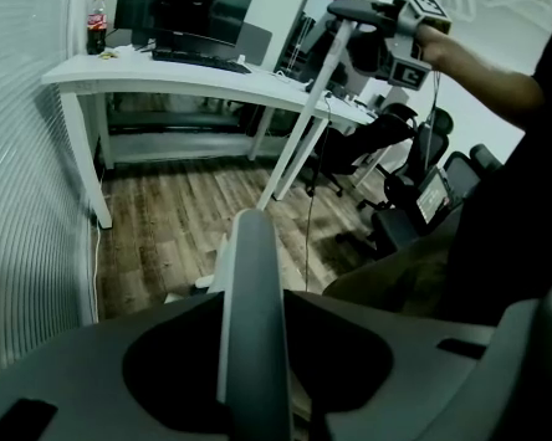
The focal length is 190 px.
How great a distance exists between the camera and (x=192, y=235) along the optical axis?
3.101 feet

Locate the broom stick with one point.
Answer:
[303,121]

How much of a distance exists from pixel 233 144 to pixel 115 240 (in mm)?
1204

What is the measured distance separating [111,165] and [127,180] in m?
0.167

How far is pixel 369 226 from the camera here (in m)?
1.695

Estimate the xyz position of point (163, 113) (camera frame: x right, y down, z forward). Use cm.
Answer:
(-104.8, -100.6, 140.3)

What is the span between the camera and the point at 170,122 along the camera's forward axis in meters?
1.352

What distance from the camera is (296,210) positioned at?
4.674 ft

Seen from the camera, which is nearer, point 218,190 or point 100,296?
point 100,296

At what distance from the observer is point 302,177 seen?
1.742m

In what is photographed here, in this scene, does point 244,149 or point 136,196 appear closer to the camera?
point 136,196

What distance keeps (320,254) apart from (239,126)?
143.7cm

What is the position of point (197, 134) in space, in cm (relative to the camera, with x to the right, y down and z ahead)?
(-67.2, -73.9, 141.7)

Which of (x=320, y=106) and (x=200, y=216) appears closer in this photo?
(x=320, y=106)

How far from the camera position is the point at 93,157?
2.648 ft

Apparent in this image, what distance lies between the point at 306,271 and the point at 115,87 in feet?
3.970

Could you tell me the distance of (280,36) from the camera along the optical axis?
3.381 feet

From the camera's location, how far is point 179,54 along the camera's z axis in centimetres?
54.8
